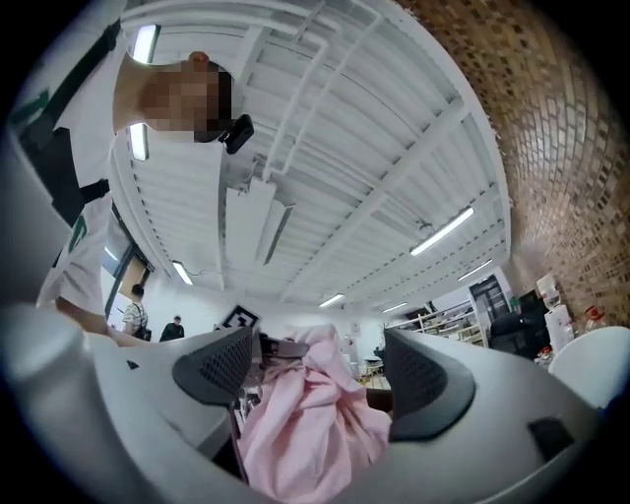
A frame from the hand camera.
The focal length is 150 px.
In camera coordinates, the point at 277,323 has a depth of 4.34 m.
The distance between the lens and the point at 190,209 is 1.76 m.
The range from the camera to the point at 270,283 is 3.88 m.
With the point at 368,143 set to zero depth, the point at 192,238 sits at 0.94 m.
